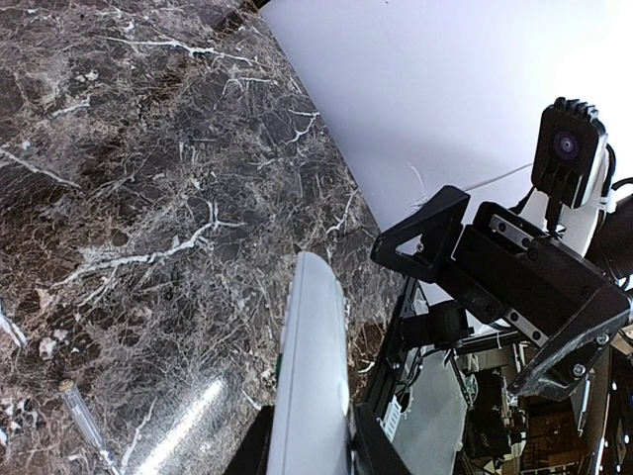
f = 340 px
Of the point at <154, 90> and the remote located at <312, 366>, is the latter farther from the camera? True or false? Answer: false
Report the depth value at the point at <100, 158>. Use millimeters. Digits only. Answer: 261
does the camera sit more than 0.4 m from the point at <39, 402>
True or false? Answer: false
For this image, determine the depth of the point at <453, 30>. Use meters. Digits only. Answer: 0.539
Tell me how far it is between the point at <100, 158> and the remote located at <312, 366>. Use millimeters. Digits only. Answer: 276
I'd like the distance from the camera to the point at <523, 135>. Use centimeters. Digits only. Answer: 56.6
